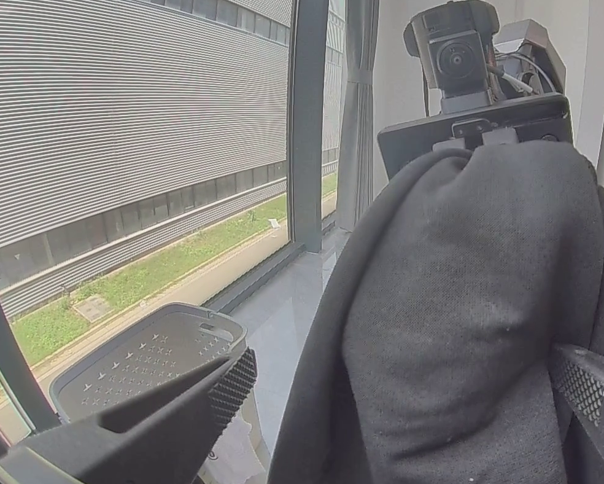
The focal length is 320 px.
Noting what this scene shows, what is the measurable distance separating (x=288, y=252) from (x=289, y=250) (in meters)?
0.02

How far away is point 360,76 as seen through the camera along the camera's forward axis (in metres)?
1.59

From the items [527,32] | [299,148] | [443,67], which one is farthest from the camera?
[299,148]

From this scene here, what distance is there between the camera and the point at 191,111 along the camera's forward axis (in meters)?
1.02

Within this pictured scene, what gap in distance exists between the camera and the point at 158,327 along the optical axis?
2.328 ft

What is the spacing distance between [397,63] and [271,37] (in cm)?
93.2

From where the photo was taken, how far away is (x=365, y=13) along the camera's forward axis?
57.59 inches

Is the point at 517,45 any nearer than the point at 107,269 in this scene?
Yes

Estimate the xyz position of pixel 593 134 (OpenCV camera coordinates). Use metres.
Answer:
(1.222, -0.443, 0.953)

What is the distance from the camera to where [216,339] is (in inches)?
28.93

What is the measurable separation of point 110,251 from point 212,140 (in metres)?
0.50

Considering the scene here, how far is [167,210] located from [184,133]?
24.5 cm

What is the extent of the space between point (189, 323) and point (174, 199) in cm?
45.1

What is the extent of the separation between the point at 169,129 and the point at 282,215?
75.6cm

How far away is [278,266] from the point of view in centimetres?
146.2

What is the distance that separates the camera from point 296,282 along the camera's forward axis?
1.40 meters

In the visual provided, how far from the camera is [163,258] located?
40.66 inches

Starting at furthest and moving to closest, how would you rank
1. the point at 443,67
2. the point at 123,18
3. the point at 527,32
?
the point at 123,18 → the point at 527,32 → the point at 443,67

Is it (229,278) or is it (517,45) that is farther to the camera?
(229,278)

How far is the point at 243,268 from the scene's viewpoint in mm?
1354

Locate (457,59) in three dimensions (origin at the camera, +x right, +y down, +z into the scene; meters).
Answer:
(0.084, -0.103, 0.149)

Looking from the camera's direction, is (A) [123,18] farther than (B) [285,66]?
No

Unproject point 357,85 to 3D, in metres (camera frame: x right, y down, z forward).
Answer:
(0.272, -0.843, 1.609)
